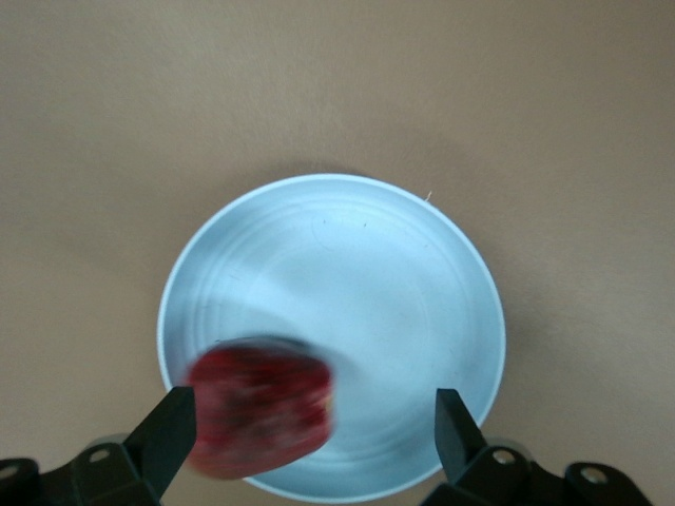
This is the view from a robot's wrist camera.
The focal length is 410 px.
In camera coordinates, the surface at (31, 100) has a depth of 24.4 cm.
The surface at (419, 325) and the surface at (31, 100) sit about 27.2 cm from each other.
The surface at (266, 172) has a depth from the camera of 24.7 cm.
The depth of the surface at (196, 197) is 25.1 cm.
